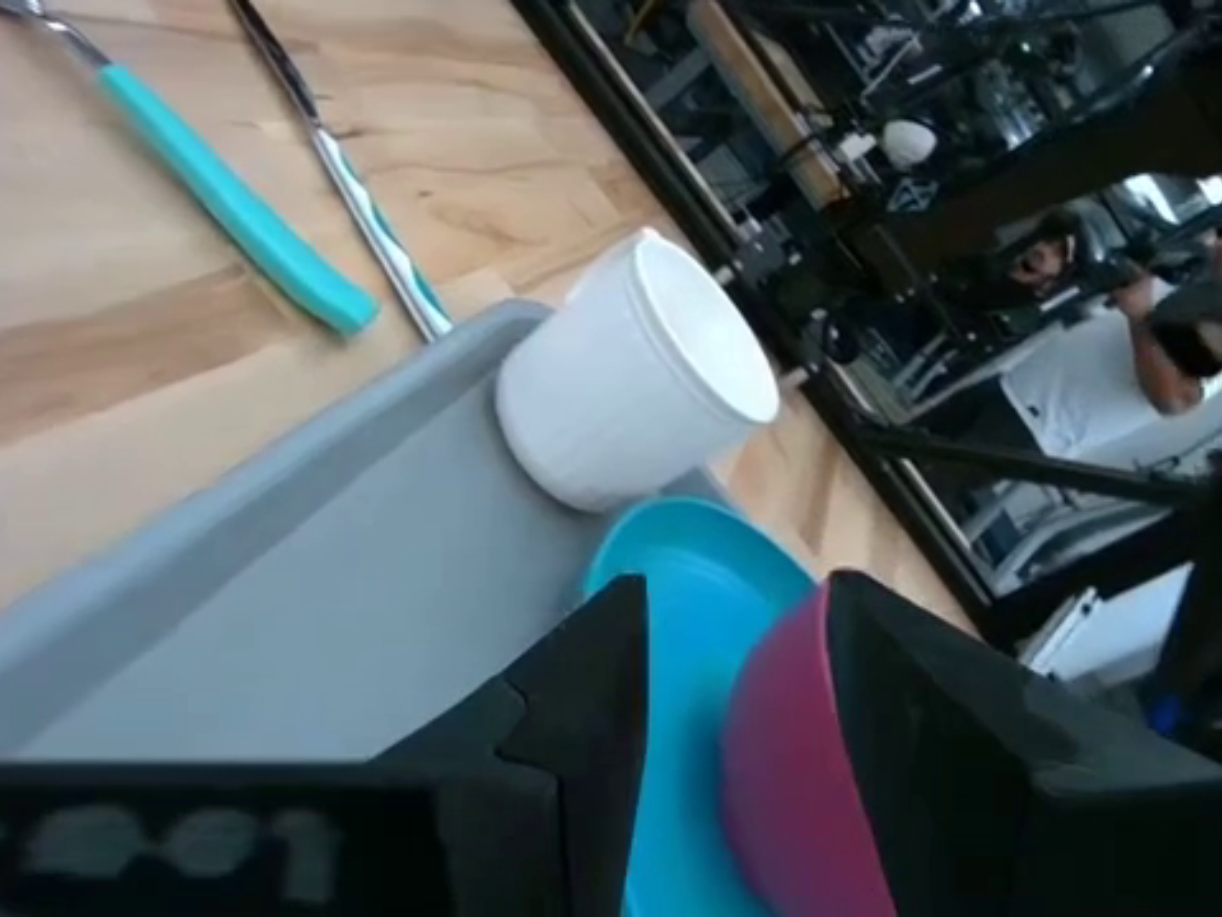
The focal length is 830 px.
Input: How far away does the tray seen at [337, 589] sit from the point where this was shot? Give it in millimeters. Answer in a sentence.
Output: The tray seen at [337, 589] has a depth from the camera of 235 mm.
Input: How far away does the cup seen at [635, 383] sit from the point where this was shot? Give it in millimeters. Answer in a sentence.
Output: The cup seen at [635, 383] has a depth from the camera of 294 mm.
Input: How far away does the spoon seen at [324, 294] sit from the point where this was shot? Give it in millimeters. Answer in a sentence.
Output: The spoon seen at [324, 294] has a depth from the camera of 279 mm.
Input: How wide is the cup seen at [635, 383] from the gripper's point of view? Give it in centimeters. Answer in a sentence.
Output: Side to side, the width of the cup seen at [635, 383] is about 10.8 cm.
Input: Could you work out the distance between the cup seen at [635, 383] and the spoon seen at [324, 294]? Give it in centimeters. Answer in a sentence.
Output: In the real scene, the cup seen at [635, 383] and the spoon seen at [324, 294] are separated by 11.0 cm, point to point.
